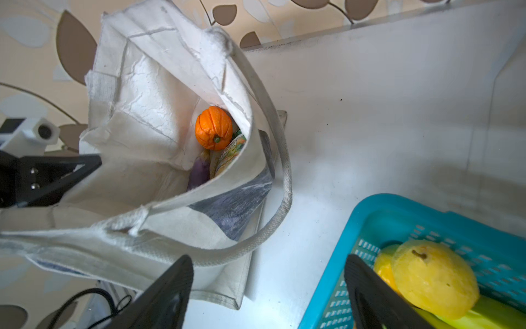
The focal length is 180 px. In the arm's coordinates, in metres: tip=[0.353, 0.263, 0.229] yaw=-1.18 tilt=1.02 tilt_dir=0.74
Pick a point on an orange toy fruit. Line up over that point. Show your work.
Orange toy fruit: at (214, 122)
Where the gripper would land: (324, 261)
Error right in the image ≈ -0.159 m
Error up in the image ≈ 0.206 m
Image right, in the arm's axes = (cos(yaw), sin(yaw)) = (cos(-1.18), sin(-1.18)) = (0.381, -0.925)
Image up, in the arm's axes = (-sin(yaw), cos(yaw)) = (0.925, 0.381)
Move = error right × image right + error up × image up = -0.159 × (0.381, -0.925) + 0.206 × (0.925, 0.381) = (0.130, 0.226) m
Goal = tip + move = (0.353, 0.263) + (0.130, 0.226) = (0.483, 0.489) m
Distance to move = √(0.130² + 0.226²) = 0.261 m
Already lined up (within 0.02 m)? 0.261 ≥ 0.02, so no
